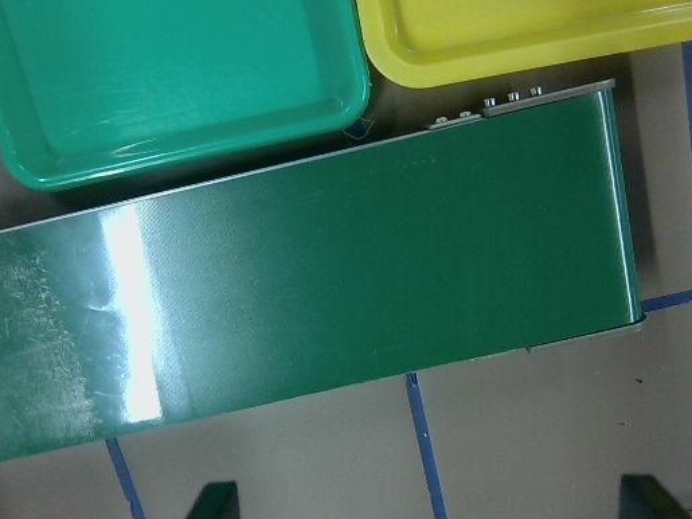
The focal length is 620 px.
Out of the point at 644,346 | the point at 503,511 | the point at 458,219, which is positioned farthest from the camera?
the point at 503,511

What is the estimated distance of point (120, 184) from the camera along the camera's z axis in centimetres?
45.3

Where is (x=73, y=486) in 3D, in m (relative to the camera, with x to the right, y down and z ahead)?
(-0.221, 0.184, 0.516)

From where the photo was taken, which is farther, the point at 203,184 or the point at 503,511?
the point at 503,511

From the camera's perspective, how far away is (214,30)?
0.428 metres

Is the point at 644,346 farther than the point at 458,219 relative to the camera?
Yes

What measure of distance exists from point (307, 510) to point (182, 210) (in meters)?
0.277

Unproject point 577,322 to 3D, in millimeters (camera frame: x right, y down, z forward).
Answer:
(149, 40, 395)

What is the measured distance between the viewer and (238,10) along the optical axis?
0.424 m

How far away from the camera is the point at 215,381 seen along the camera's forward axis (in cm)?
41.1

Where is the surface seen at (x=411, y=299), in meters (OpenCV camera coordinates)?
(0.042, 0.025, 0.396)

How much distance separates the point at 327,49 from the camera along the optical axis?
425 millimetres

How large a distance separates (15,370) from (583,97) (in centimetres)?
39.6

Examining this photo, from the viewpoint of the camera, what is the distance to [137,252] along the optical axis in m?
0.396

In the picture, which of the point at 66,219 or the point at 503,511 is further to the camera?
the point at 503,511

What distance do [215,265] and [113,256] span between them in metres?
0.063

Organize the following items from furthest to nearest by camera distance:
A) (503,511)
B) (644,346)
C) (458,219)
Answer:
(503,511) → (644,346) → (458,219)

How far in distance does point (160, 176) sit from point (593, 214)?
0.963ft

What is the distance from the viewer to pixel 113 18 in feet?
1.404

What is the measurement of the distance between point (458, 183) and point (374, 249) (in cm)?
6.6

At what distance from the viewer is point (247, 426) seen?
0.498 meters

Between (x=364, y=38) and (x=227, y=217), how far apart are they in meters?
0.143

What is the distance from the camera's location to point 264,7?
423mm
